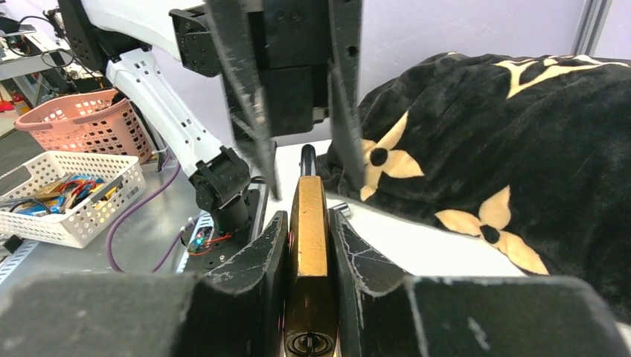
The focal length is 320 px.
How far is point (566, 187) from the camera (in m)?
0.35
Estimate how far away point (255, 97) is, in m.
0.18
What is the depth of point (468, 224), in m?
0.48
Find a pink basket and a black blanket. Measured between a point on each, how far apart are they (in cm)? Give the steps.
Pink basket: pixel (77, 124), depth ≈ 75.3 cm
Black blanket: pixel (495, 141), depth ≈ 40.7 cm
Gap across the image ≈ 79.4 cm
Depth gap = 75.3 − 40.7 = 34.6 cm
Distance = √(gap across the image² + depth gap²) = √(79.4² + 34.6²) = 86.6 cm
